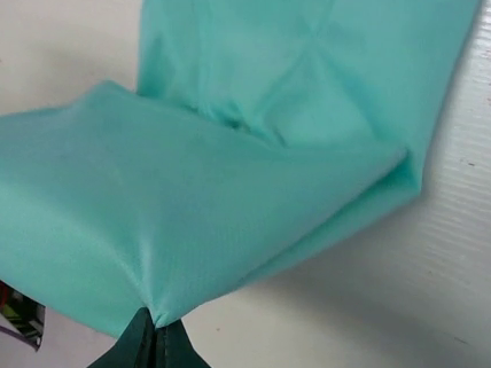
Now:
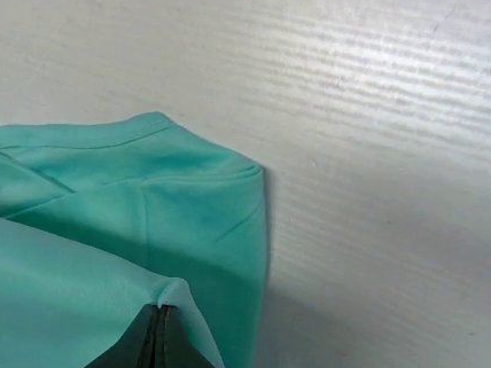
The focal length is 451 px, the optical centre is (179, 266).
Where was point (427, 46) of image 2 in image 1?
out of view
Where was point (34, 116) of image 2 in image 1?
out of view
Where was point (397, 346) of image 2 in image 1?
out of view
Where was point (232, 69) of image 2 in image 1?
out of view
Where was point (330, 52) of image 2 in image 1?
out of view
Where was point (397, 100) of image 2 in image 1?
out of view
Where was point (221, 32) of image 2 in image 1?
out of view
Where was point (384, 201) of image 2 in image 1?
out of view
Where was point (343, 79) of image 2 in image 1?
out of view
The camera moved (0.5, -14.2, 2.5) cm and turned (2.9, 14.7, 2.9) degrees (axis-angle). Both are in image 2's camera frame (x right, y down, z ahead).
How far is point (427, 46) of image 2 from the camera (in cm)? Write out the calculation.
Same point in image 1: out of view, so can't triangulate
Depth by eye ≈ 17.6 cm
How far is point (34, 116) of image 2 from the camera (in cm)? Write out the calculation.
Same point in image 1: out of view, so can't triangulate
Depth by eye ≈ 26.7 cm
